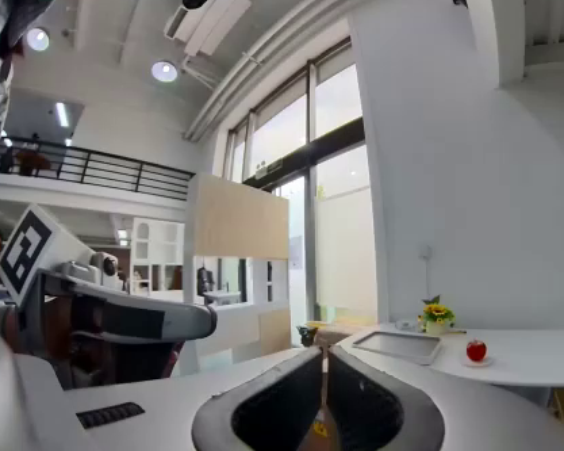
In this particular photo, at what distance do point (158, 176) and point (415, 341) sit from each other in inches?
207.79

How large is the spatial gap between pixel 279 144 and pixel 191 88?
11.214ft

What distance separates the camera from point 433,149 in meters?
1.17

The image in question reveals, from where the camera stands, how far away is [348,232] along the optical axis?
6.472 ft

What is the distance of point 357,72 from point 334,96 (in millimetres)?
682

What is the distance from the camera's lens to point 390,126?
57.48 inches

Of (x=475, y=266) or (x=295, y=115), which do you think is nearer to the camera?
(x=475, y=266)

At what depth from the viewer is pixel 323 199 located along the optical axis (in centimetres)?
232.4

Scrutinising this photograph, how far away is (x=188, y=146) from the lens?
506.6cm

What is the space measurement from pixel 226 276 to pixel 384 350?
332.2cm

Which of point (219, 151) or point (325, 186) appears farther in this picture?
point (219, 151)

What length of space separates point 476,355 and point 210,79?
18.417ft

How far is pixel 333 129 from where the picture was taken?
2.39m

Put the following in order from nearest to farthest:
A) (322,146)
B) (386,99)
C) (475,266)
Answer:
1. (475,266)
2. (386,99)
3. (322,146)

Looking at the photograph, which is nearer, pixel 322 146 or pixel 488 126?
pixel 488 126

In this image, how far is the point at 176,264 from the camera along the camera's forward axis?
306.8 cm

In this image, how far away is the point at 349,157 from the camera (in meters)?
2.13

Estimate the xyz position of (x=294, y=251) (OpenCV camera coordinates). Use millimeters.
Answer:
(148, 321, 2541)

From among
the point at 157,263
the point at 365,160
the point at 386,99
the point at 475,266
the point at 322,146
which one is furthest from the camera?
the point at 157,263

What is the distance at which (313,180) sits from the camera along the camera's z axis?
96.55 inches

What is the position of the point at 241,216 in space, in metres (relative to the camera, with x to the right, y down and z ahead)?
(-0.349, -0.083, 1.781)

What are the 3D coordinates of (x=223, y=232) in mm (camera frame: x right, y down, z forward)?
(-462, 49, 1634)

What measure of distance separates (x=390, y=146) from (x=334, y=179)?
33.69 inches
